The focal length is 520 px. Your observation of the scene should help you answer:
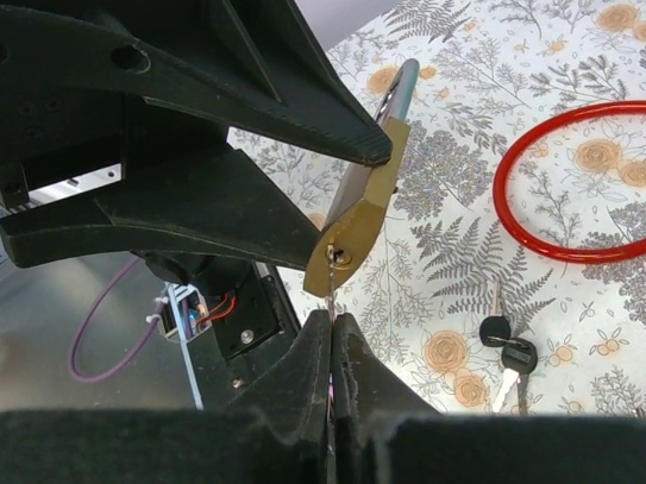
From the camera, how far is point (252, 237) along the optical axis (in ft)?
0.668

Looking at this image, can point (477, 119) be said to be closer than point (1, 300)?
Yes

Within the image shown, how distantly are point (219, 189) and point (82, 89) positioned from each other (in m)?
0.064

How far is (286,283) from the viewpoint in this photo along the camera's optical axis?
569mm

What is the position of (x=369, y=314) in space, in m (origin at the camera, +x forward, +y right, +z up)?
(0.506, 0.046, -0.072)

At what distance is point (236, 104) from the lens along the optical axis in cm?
15.2

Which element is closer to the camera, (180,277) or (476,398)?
(476,398)

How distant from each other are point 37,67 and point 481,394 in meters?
0.396

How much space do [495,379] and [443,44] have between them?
1.380 ft

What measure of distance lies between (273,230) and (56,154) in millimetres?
84

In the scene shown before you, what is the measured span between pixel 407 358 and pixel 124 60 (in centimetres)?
38.3

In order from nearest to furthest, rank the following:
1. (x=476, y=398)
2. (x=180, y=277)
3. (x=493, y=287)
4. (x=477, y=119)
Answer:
(x=476, y=398), (x=493, y=287), (x=180, y=277), (x=477, y=119)

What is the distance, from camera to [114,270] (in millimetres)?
697

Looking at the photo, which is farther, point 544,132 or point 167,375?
point 167,375

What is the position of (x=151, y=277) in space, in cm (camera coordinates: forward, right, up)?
(65.9, -21.8, -4.6)

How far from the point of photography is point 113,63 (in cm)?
14.2

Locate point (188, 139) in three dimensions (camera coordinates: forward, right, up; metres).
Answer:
(0.220, -0.057, 0.043)

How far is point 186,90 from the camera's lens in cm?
14.9

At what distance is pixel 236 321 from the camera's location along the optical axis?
1.843 feet

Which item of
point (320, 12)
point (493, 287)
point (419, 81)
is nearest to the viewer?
point (493, 287)

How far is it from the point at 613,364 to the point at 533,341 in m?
0.062

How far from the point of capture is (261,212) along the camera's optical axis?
0.214 meters

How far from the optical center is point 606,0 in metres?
0.568
